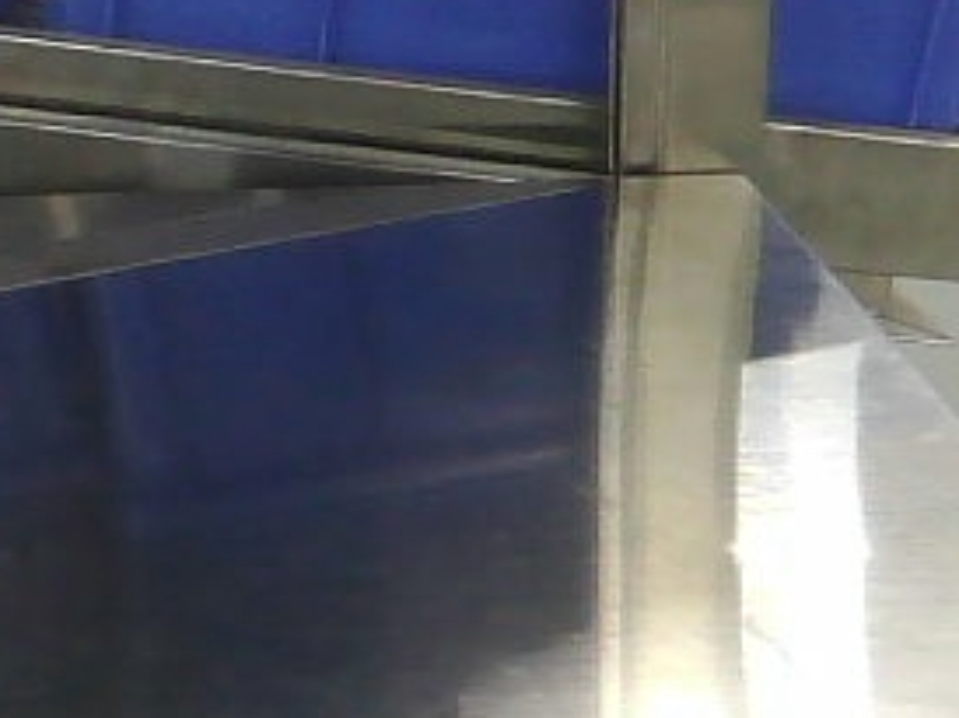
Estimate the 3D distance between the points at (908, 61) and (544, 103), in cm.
18.3
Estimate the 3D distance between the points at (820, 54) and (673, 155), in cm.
12.7
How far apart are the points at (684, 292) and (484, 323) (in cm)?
13.0
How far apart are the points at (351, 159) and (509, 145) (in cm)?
7.5
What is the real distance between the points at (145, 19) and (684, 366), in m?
0.302
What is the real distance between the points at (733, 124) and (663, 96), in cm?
3.4
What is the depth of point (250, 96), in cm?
79.9
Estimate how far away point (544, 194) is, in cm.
81.8
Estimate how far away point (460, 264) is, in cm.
86.5
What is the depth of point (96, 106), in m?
0.789
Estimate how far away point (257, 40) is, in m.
0.828
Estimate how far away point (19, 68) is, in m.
0.781
